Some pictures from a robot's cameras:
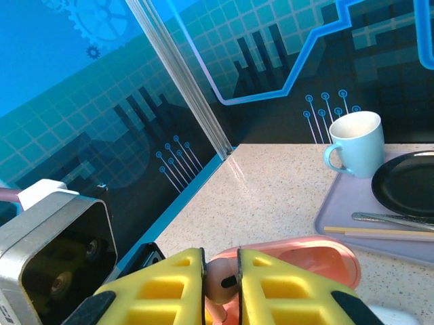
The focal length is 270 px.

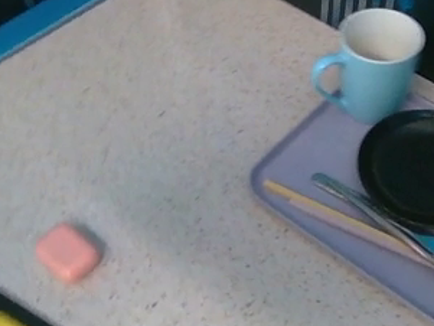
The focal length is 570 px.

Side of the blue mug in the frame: right.
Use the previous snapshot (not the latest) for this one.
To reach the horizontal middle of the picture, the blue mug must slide left.
